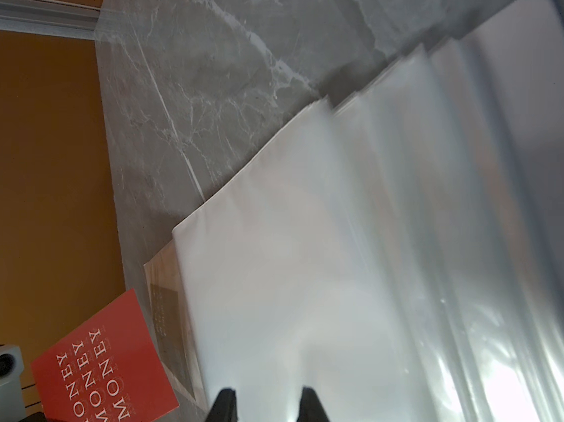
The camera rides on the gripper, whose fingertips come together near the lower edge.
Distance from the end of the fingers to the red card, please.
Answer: 0.239 m, roughly.
